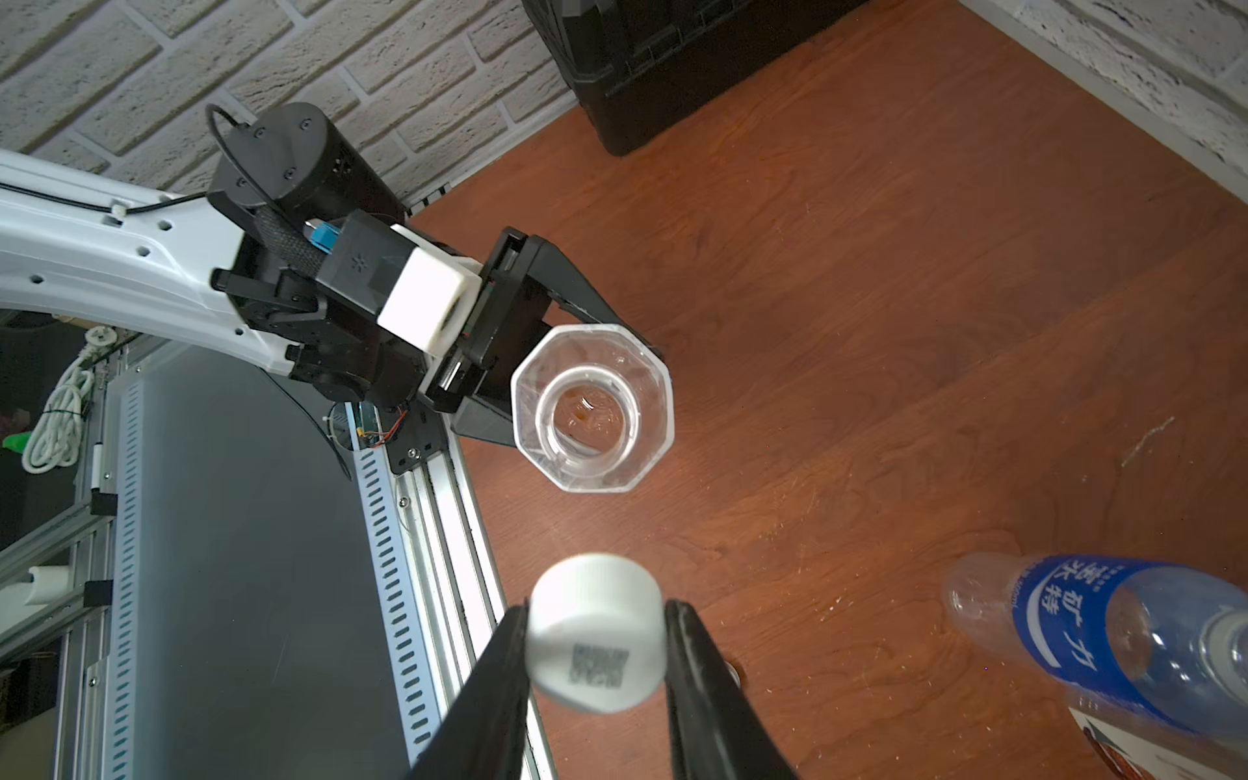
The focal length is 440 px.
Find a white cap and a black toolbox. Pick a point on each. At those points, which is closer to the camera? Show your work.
White cap: at (595, 645), depth ≈ 8.6 cm
Black toolbox: at (647, 58), depth ≈ 44.5 cm
Compare the depths: 8.6 < 44.5
Closer to the camera: white cap
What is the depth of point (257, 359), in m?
0.36
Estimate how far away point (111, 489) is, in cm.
60.5
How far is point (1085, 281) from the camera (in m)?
0.37
